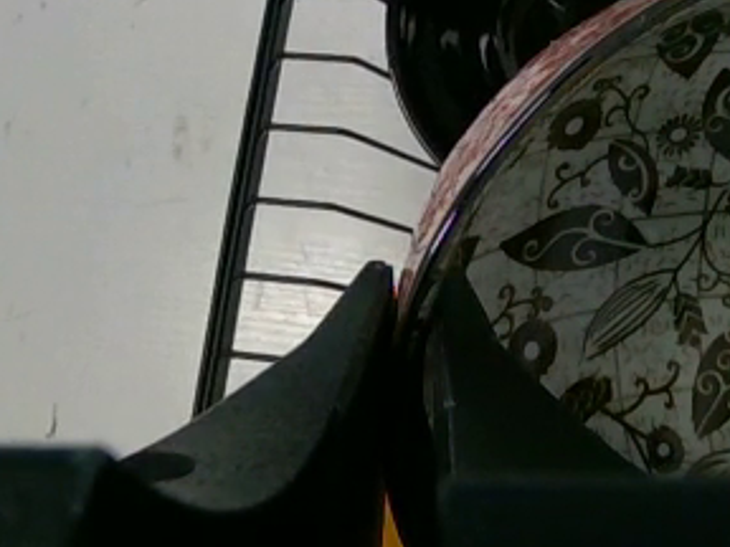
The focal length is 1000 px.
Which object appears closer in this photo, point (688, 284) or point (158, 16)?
point (688, 284)

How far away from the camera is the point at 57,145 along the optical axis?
0.466 meters

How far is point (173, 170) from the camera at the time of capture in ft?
1.477

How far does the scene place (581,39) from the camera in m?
0.131

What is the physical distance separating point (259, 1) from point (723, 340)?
12.73 inches

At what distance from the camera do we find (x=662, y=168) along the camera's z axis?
16.9 cm

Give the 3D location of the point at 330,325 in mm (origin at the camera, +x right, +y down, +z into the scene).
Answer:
(-4, 6, 117)

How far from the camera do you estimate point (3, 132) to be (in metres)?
0.474

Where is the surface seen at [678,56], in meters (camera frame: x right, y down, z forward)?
(0.050, -0.034, 0.152)

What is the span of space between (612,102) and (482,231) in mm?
30

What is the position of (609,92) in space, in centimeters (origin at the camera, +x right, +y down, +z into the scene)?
(3.9, -2.9, 15.5)

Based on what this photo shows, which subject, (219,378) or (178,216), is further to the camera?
(178,216)

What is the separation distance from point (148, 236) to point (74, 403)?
78 mm

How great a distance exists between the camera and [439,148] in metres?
0.292

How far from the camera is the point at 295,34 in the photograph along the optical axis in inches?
17.48

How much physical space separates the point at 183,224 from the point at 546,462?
1.249 feet

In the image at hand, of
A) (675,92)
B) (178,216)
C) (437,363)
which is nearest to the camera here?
(437,363)

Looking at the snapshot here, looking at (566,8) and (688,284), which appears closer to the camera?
(688,284)

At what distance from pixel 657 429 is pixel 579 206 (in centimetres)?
4.5

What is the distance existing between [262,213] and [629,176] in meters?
0.283

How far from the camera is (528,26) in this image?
1.028ft

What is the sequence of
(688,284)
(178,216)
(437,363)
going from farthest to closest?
(178,216), (688,284), (437,363)

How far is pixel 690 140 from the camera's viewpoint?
16.6 cm
